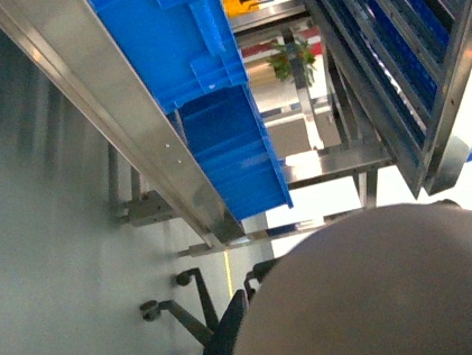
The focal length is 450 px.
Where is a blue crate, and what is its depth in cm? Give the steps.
Position in the image: (227, 134)
Endpoints: (203, 168), (270, 142)
Size in pixels = sqrt((270 - 203)^2 + (168 - 142)^2) = 72 px
Real size: about 15.1 cm
Depth = focal length * real size / size in pixels = 450 * 15.1 / 72 = 94.4 cm
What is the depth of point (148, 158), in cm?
84.0
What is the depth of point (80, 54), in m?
0.599
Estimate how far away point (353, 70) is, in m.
1.358
